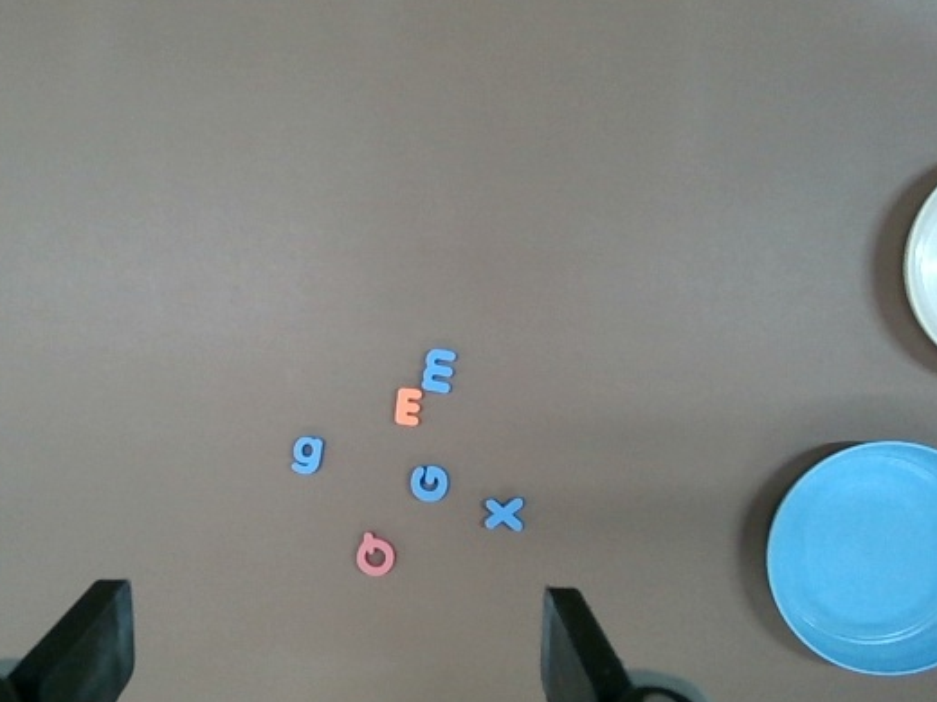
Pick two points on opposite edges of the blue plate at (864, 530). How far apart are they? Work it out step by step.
True size ≈ 19.2 cm
Opposite edges: (860, 445), (860, 670)
Apparent size = 670 − 445 = 225 px
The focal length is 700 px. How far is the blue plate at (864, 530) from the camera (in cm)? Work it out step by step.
Distance from the camera = focal length × true size ÷ apparent size = 700 × 19.2 ÷ 225 = 59.7 cm
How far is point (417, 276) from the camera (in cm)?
61.1
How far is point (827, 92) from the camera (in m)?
0.60
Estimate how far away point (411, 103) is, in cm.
60.8
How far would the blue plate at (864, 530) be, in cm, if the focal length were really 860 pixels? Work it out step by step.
Distance from the camera = focal length × true size ÷ apparent size = 860 × 19.2 ÷ 225 = 73.4 cm
